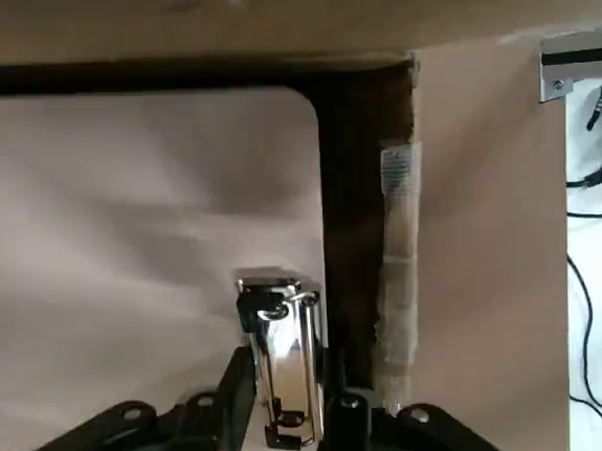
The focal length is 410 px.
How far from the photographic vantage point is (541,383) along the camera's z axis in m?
0.55

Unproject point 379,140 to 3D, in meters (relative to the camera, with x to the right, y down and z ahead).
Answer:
(0.027, -0.029, 0.141)

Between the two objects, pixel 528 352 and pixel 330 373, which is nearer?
pixel 330 373

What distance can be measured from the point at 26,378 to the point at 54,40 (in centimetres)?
13.2

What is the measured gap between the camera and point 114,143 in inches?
5.61

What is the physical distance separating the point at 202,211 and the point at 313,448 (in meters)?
0.10

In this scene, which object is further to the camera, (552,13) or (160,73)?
(160,73)

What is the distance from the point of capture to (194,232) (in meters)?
0.15

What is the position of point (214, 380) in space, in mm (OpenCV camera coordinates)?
(-34, 60, 156)

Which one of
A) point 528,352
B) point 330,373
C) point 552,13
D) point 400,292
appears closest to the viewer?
point 552,13

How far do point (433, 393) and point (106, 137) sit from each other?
1.596 ft

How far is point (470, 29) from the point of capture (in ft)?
0.28

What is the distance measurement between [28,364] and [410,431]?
0.15 metres

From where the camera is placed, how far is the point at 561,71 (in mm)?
376

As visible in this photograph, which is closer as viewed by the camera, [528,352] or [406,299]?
[406,299]

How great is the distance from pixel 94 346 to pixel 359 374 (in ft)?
0.34

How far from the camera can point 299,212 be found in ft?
0.47

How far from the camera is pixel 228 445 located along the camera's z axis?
108 millimetres

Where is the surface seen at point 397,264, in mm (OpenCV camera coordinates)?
(35, 14, 145)

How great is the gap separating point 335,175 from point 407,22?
77mm

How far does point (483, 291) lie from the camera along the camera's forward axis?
1.536 feet

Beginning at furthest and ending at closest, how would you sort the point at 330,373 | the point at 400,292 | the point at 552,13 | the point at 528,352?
the point at 528,352
the point at 400,292
the point at 330,373
the point at 552,13

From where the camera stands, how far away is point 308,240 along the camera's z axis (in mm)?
143
